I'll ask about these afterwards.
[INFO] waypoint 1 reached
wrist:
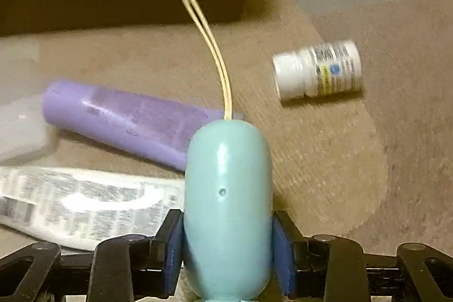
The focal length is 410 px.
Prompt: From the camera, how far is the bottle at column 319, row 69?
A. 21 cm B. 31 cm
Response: A.

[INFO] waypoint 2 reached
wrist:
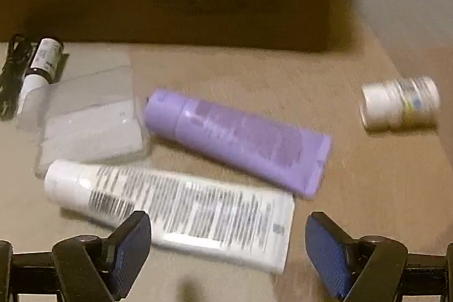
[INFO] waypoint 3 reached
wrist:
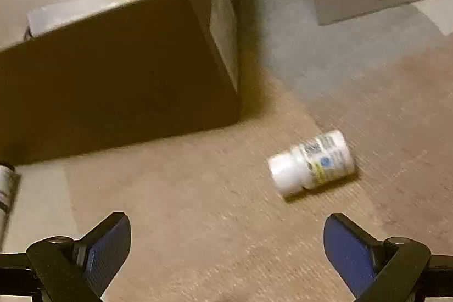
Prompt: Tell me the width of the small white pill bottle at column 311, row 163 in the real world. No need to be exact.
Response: 3 cm

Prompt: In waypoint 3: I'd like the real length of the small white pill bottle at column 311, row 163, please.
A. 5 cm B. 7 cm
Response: A.

